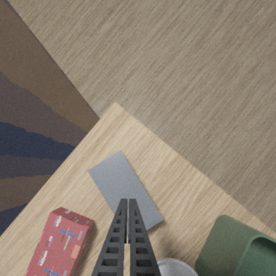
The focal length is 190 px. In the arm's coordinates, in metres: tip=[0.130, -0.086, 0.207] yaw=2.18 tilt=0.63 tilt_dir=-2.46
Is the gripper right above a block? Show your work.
Block: at (123, 185)
Where the gripper would land if lowered vertically: (133, 185)
Offset right in the picture ≈ -0.013 m
Offset up in the picture ≈ -0.001 m
Picture right, in the arm's axes = (cos(yaw), sin(yaw)) = (cos(2.18), sin(2.18)) = (-0.572, 0.820)
Picture up, in the arm's axes = (-sin(yaw), cos(yaw)) = (-0.820, -0.572)
Move = offset right × picture right + offset up × picture up = -0.013 × (-0.572, 0.820) + (-0.001) × (-0.820, -0.572) = (0.008, -0.010) m
Target = tip + move = (0.130, -0.086) + (0.008, -0.010) = (0.138, -0.096) m
Length of the move = √(0.008² + (-0.010)²) = 0.013 m
Lined up (within 0.02 m)? 0.013 < 0.02, so yes
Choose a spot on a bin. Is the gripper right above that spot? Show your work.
Bin: at (264, 275)
Where the gripper would land if lowered vertically: (133, 185)
Offset right in the picture ≈ 0.185 m
Offset up in the picture ≈ -0.121 m
Picture right, in the arm's axes = (cos(yaw), sin(yaw)) = (cos(2.18), sin(2.18)) = (-0.572, 0.820)
Picture up, in the arm's axes = (-sin(yaw), cos(yaw)) = (-0.820, -0.572)
Move = offset right × picture right + offset up × picture up = 0.185 × (-0.572, 0.820) + (-0.121) × (-0.820, -0.572) = (-0.007, 0.221) m
Target = tip + move = (0.130, -0.086) + (-0.007, 0.221) = (0.123, 0.135) m
Length of the move = √((-0.007)² + 0.221²) = 0.221 m
Lined up (within 0.02 m)? 0.221 ≥ 0.02, so no
